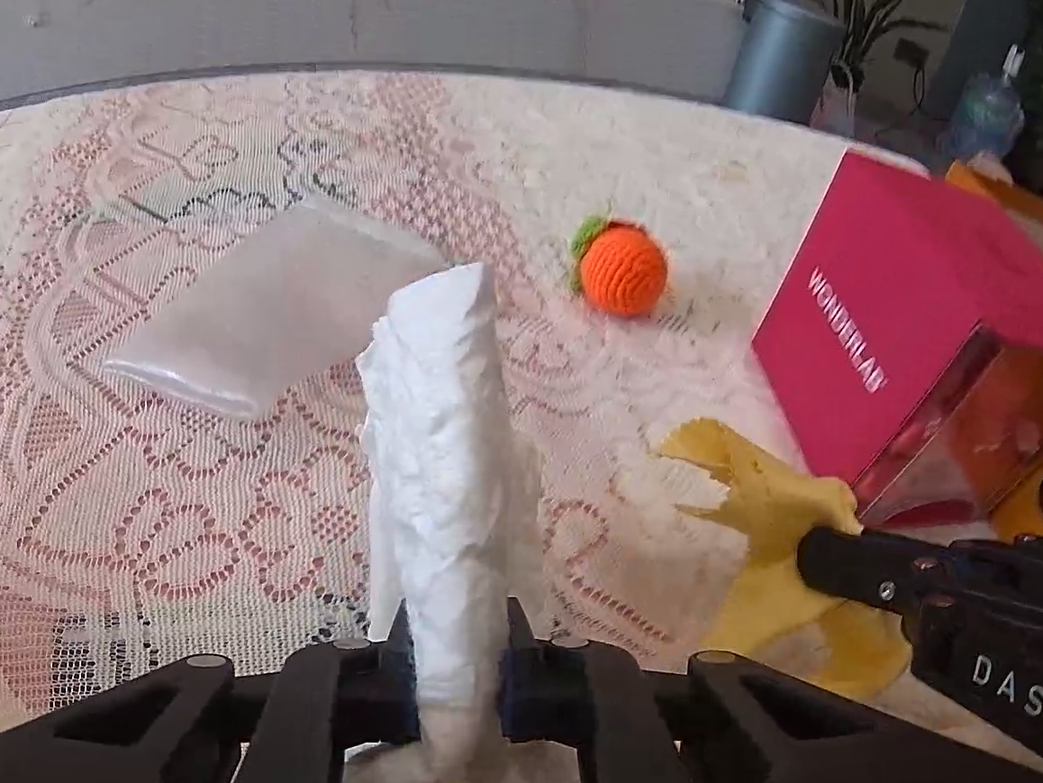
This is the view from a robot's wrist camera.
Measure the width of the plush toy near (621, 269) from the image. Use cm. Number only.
4.6

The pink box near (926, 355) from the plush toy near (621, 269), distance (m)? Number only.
0.143

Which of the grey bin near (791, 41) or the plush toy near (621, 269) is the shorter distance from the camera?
plush toy

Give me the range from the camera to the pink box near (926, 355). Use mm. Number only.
196

